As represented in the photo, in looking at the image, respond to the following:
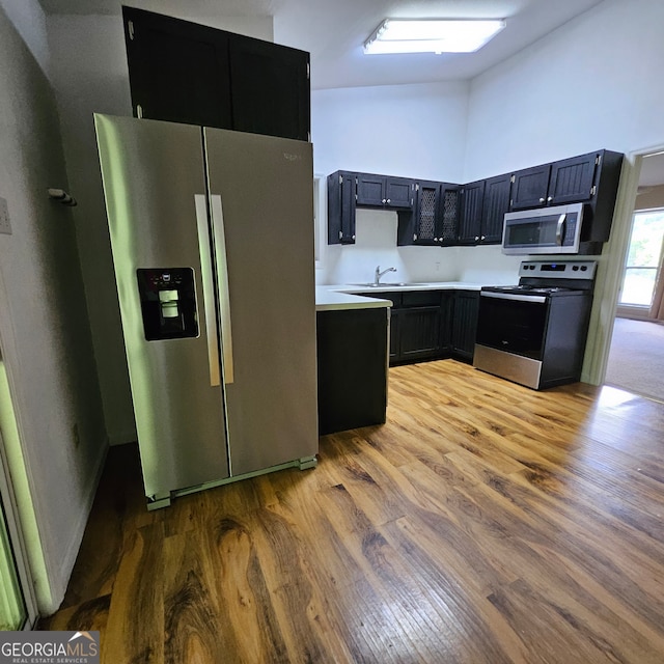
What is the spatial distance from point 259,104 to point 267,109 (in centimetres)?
4

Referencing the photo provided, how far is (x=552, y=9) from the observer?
9.95 ft

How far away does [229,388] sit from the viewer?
1729 mm

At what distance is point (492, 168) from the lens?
422cm

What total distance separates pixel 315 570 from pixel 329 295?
5.68ft

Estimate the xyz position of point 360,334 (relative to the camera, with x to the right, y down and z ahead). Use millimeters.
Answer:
(193, 18, 2324)

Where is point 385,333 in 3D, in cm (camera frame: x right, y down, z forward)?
(37, 1, 240)

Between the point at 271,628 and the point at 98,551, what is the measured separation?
34.0 inches

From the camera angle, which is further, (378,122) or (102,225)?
(378,122)

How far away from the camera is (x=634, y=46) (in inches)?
113

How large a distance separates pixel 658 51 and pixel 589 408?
2.91 meters

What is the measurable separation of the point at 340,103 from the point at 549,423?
3.82 m

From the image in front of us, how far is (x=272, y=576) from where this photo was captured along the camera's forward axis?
1.35 m

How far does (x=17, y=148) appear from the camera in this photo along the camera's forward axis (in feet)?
4.33

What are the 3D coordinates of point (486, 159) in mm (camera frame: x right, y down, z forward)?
(1922, -2154, 4293)

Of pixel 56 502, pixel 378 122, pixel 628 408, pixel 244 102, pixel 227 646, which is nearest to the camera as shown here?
pixel 227 646

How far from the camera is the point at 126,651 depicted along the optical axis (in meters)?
1.09

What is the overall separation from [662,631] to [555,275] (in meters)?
3.06

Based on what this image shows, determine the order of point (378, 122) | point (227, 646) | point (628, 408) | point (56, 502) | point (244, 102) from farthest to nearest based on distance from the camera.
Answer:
point (378, 122) > point (628, 408) > point (244, 102) > point (56, 502) > point (227, 646)

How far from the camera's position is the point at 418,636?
3.72 feet

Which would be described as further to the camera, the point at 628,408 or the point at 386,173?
the point at 386,173

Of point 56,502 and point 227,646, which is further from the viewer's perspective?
point 56,502

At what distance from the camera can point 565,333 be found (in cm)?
324
